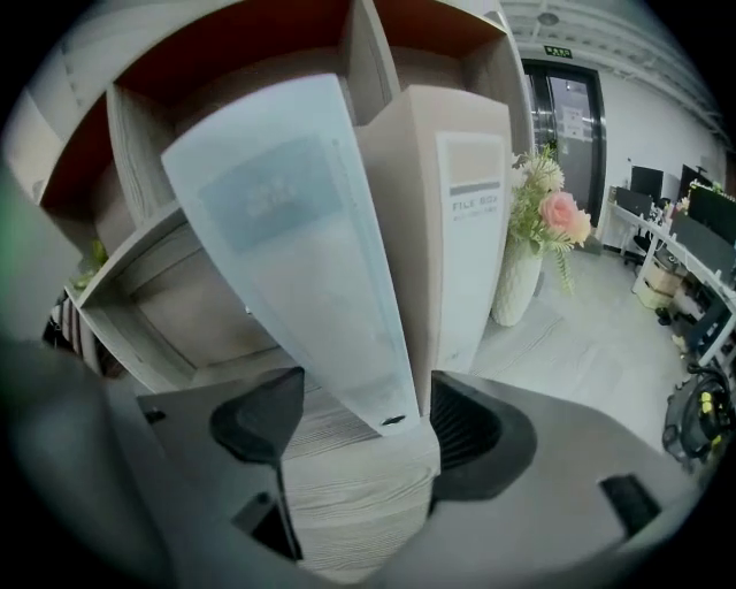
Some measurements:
1. Tell me the distance from the viewpoint to the spot at x=408, y=150. (in centimetres) No need to be exact.
6 cm
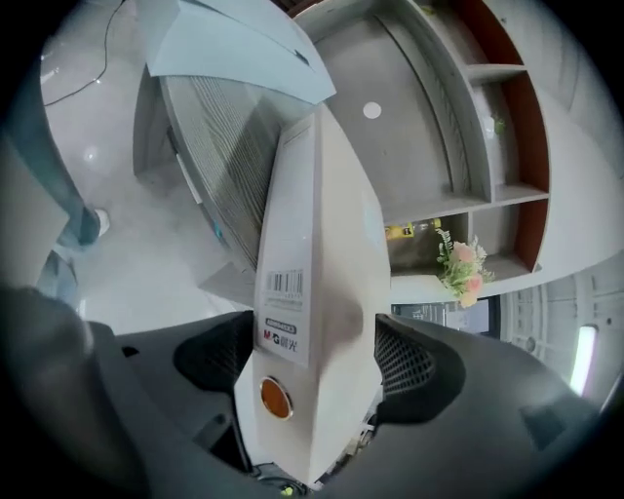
2. Tell me the distance from the viewpoint to the spot at x=419, y=287. (in centimetres) No need to be exact.
33 cm
